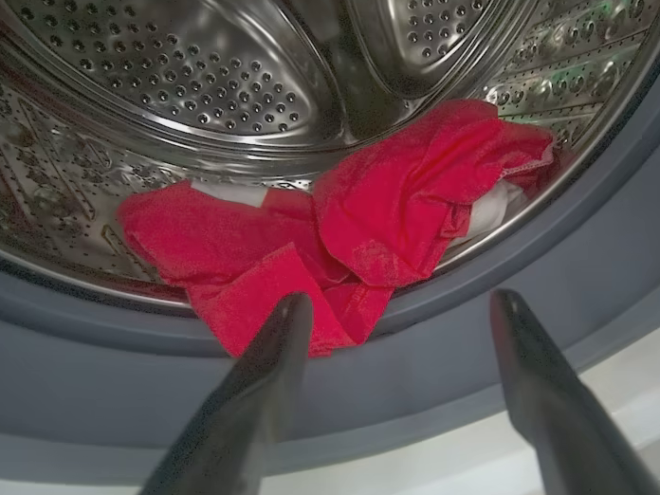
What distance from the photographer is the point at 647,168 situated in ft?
0.64

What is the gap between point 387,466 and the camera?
0.22 m

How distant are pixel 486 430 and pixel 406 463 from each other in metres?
0.04

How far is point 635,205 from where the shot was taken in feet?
0.63

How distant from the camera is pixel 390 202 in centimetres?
20.9

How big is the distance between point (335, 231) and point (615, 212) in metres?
0.13

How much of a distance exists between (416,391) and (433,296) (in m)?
0.05

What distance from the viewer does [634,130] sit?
0.20 meters

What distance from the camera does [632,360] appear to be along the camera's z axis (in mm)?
174

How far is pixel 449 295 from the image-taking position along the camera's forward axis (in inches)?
8.74

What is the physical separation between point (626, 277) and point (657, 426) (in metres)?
0.08

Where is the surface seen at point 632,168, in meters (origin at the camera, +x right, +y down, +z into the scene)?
(0.144, -0.038, 0.200)

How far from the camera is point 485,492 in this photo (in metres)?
0.23

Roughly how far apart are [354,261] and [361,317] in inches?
1.00

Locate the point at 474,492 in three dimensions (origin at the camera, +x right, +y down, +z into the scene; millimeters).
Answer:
(77, 132, 234)

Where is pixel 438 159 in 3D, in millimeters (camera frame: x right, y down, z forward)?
(50, -40, 209)

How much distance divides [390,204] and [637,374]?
0.423 feet

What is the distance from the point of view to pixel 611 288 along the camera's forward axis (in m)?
0.19
